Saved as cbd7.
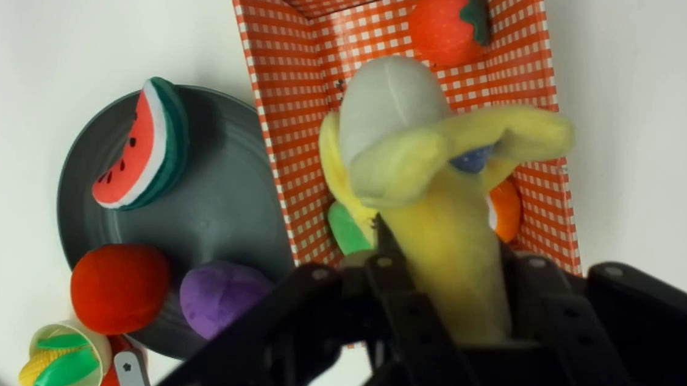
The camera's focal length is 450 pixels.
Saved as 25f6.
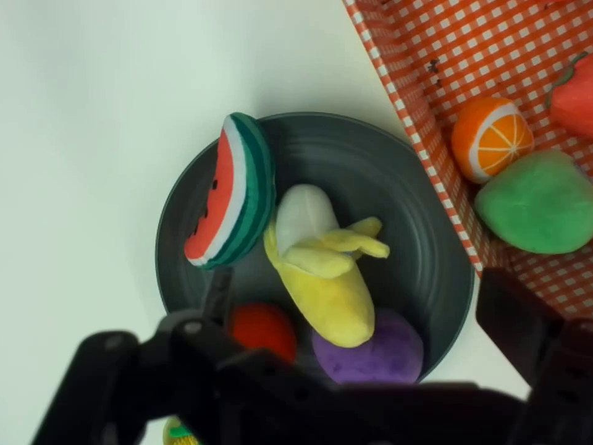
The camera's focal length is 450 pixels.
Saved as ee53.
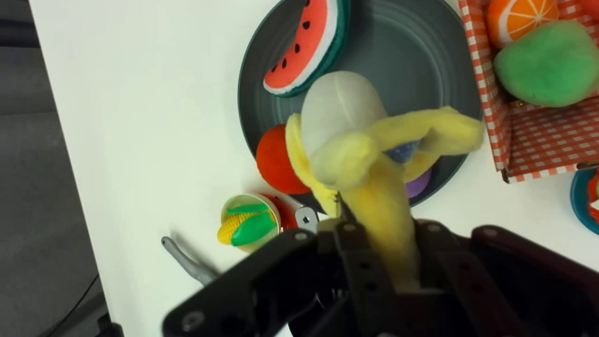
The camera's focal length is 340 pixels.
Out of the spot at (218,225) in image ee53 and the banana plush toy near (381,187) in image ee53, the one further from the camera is the spot at (218,225) in image ee53.
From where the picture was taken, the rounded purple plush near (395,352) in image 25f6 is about 0.338 m away.
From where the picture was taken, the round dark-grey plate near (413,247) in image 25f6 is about 0.369 m away.
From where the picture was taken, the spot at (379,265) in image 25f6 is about 0.381 m away.
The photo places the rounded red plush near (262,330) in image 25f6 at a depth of 0.355 m.
